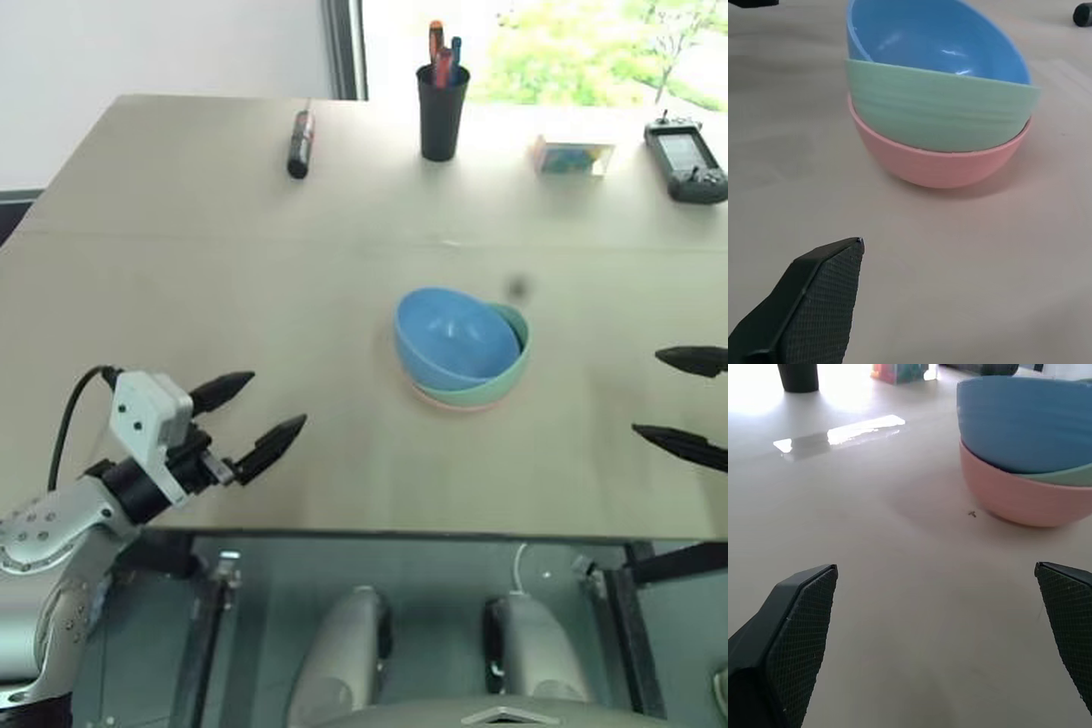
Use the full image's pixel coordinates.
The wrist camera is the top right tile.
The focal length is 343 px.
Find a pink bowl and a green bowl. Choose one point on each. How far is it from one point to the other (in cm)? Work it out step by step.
Pink bowl: pixel (944, 160), depth ~ 20.6 cm
Green bowl: pixel (935, 108), depth ~ 18.6 cm
Difference in the image plane ~ 2.6 cm
Depth difference = 20.6 - 18.6 = 2.0 cm
Total distance = sqrt(difference in the image plane**2 + depth difference**2) = sqrt(2.6**2 + 2.0**2) = 3.3 cm
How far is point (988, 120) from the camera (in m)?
0.196
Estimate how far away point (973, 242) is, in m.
0.217
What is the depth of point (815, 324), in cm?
6.7
